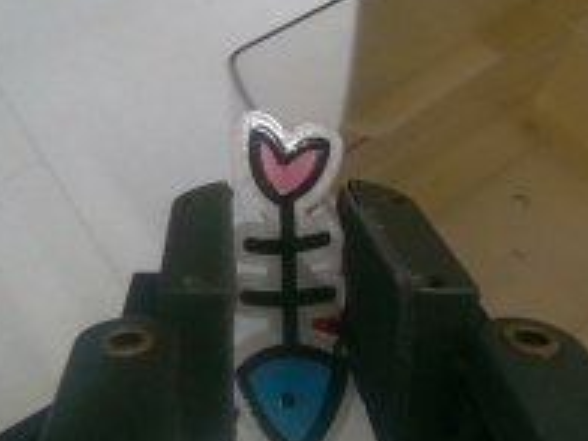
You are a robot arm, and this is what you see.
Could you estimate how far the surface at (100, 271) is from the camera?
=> 30.6 cm
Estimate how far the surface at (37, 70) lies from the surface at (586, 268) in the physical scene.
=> 31.1 cm
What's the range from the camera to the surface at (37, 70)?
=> 37.1 cm
